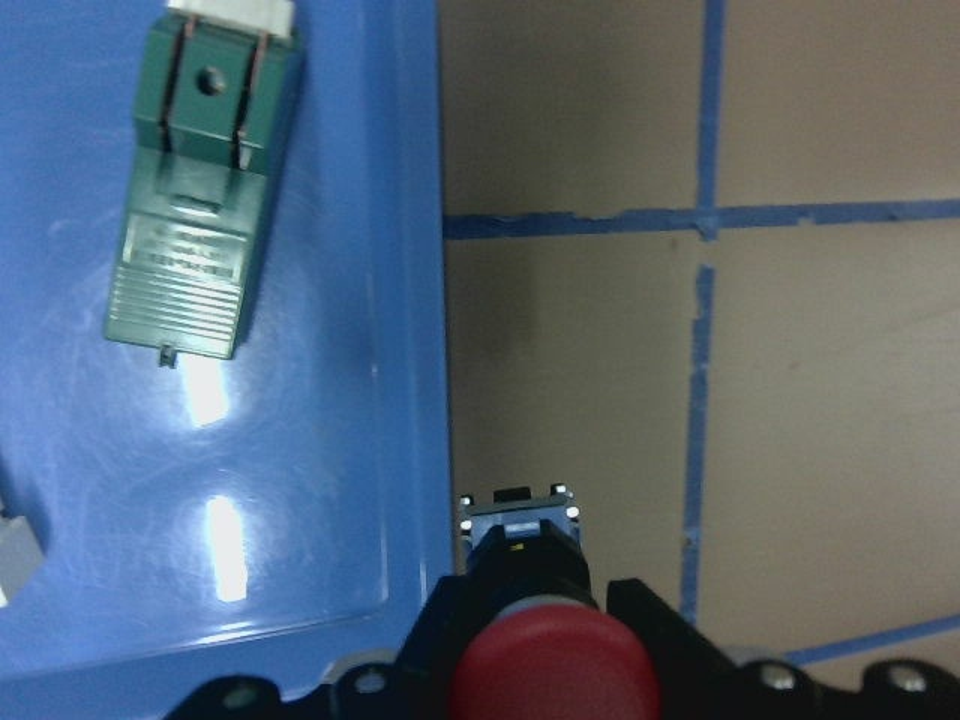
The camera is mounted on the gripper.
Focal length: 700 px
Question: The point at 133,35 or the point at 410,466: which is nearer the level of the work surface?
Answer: point at 133,35

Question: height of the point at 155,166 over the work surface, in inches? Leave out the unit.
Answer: 1.3

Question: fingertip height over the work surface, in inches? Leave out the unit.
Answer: 5.9

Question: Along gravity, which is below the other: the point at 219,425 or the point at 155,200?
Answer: point at 219,425

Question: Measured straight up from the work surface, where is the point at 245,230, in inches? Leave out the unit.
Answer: 1.3

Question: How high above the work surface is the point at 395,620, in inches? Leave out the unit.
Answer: 0.6

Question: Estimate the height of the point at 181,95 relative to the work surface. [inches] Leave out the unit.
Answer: 1.9

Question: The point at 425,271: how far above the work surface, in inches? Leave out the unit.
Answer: 1.1

